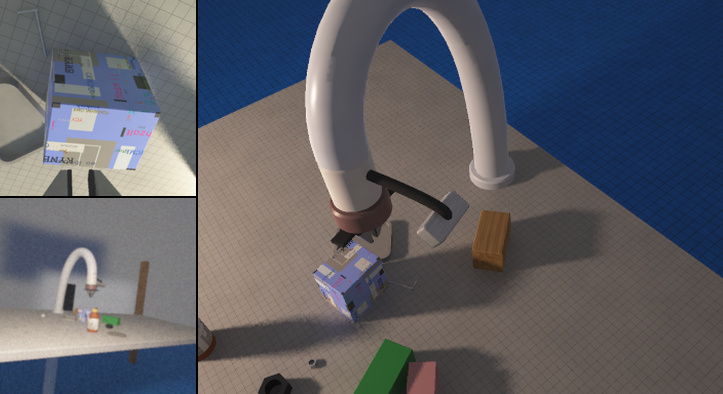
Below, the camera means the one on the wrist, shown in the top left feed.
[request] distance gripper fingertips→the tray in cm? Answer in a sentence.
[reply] It measures 20.2 cm.
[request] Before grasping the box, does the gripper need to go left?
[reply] No.
